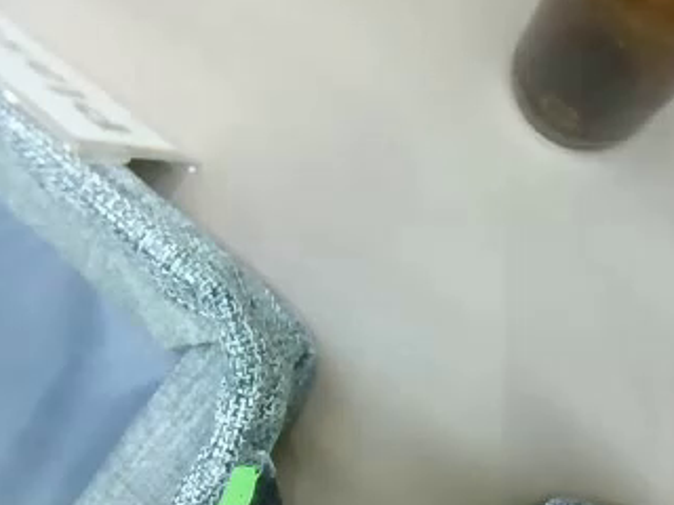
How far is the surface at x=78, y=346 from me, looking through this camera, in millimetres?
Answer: 246 mm
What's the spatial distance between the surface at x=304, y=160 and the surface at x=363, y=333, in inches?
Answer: 2.5 in
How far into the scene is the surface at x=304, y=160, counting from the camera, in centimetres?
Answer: 26.7 cm
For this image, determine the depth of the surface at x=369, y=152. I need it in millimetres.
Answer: 266 mm
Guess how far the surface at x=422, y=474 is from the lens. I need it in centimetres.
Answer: 24.7 cm
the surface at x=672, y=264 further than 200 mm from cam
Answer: Yes
